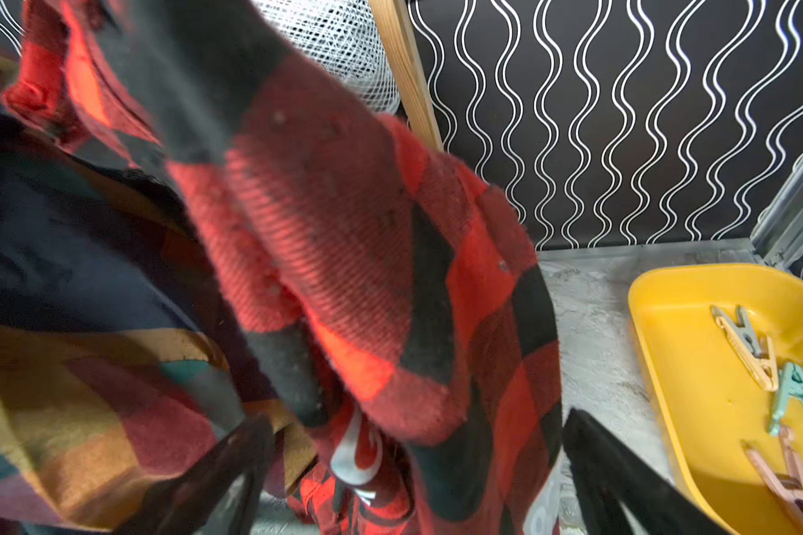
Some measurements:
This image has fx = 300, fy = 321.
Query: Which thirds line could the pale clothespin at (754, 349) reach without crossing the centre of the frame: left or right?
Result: Right
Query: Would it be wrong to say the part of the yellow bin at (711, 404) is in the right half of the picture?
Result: No
